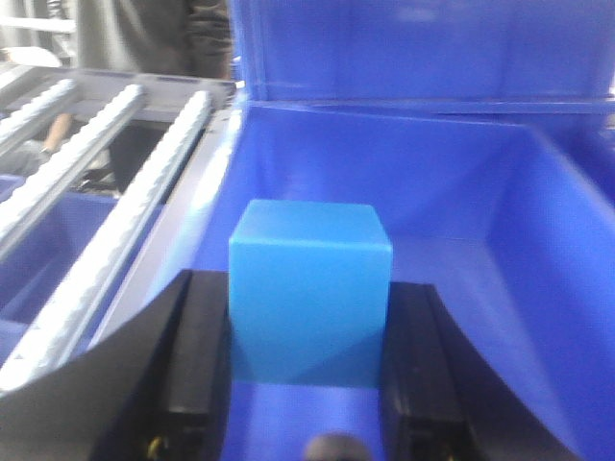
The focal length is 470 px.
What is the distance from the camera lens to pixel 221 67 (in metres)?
1.08

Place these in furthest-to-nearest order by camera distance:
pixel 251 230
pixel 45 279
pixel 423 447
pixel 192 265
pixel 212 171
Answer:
1. pixel 45 279
2. pixel 212 171
3. pixel 192 265
4. pixel 251 230
5. pixel 423 447

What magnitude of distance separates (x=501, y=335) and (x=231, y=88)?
76.8 centimetres

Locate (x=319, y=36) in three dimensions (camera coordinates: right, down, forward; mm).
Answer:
(26, -196, 545)

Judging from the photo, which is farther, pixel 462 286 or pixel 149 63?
pixel 149 63

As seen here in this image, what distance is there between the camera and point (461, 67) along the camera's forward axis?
0.55 meters

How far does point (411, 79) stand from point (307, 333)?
0.51 meters

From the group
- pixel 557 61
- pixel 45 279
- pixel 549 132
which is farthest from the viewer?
pixel 45 279

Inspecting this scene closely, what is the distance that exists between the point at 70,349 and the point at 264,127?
0.32m

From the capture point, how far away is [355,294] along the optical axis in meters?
0.10

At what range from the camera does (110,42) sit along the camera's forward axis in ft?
3.58

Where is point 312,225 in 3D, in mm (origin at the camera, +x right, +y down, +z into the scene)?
(4, 4, 107)

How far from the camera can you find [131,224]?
0.66 meters

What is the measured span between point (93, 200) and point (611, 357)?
0.94 metres

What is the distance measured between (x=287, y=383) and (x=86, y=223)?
1.04 metres

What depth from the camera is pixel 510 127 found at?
55.5cm

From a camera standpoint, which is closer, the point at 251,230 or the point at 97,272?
the point at 251,230

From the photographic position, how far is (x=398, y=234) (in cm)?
63.4

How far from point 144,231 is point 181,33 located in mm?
564

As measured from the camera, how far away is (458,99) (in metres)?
0.57

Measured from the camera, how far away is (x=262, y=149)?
0.59 m

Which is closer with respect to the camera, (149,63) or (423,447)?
(423,447)

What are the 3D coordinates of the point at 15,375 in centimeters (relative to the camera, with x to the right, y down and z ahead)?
(-25.8, 15.3, 43.7)
